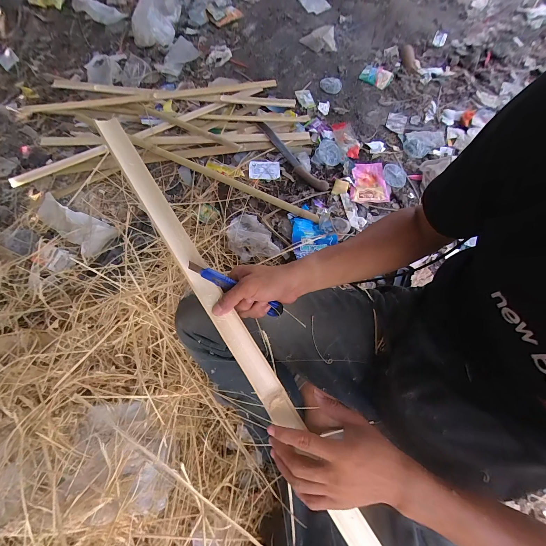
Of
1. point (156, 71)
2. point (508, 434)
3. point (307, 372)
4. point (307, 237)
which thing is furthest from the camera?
point (156, 71)

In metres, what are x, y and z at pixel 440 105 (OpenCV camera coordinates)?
(0.665, -0.666, 1.036)

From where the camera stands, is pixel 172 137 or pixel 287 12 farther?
pixel 287 12

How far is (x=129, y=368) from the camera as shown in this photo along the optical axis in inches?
22.51

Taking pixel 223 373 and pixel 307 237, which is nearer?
pixel 223 373

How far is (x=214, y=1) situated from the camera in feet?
3.622

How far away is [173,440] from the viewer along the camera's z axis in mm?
544

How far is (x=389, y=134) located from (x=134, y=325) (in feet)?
3.461

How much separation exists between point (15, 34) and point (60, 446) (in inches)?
60.03

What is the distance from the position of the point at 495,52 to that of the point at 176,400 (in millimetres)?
1827

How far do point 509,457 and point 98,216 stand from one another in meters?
1.028

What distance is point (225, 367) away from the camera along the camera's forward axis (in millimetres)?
492

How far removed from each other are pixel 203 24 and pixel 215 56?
0.576 ft

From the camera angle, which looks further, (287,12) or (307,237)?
(287,12)

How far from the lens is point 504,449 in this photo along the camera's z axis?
1.086 ft

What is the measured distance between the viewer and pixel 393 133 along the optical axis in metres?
0.977

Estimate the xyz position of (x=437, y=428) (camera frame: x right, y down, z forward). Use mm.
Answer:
(220, 207, 348)

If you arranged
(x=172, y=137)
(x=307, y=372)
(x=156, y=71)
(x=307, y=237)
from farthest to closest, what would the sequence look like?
1. (x=156, y=71)
2. (x=172, y=137)
3. (x=307, y=237)
4. (x=307, y=372)

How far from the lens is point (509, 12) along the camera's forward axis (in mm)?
1308

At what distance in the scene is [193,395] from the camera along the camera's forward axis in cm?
56.6

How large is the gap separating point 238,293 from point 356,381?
27.6 centimetres

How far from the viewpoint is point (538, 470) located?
334mm

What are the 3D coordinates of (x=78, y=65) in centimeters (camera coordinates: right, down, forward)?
(-75.6, -80.6, 101.6)
